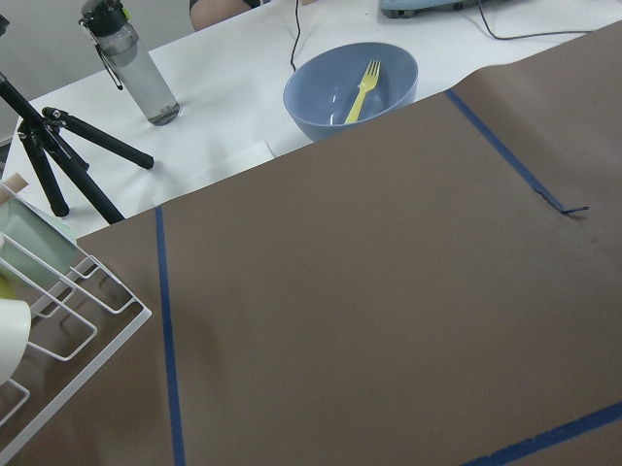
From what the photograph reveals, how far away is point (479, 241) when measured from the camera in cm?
42.9

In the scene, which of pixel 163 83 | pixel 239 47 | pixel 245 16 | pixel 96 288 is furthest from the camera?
pixel 245 16

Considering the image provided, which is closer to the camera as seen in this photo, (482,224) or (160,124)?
(482,224)

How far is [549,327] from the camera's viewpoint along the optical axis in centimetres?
36.6

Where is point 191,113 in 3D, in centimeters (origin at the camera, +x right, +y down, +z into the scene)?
(-23.2, -23.9, 88.0)

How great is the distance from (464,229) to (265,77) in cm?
59.1

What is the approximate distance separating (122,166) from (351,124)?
1.549ft

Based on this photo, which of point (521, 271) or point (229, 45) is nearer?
point (521, 271)

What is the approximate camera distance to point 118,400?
429 mm

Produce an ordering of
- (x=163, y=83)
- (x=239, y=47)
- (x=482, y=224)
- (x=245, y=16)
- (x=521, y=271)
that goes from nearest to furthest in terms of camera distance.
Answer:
(x=521, y=271)
(x=482, y=224)
(x=163, y=83)
(x=239, y=47)
(x=245, y=16)

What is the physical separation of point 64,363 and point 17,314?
0.107 meters

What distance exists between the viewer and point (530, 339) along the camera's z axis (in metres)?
0.365

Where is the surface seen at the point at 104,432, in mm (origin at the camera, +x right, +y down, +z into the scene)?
(-190, 181, 413)

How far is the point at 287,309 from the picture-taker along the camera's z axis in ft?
1.444

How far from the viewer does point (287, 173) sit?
1.817 ft

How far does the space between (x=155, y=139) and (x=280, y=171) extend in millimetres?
408

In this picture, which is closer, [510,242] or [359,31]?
[510,242]

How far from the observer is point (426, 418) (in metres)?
0.350

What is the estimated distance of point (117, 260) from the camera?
1.774 ft

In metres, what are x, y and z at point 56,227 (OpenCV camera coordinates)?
(-0.246, -0.008, 0.437)

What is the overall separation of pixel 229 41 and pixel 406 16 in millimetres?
392

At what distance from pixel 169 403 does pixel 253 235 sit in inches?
7.56

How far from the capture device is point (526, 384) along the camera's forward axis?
34.6 cm
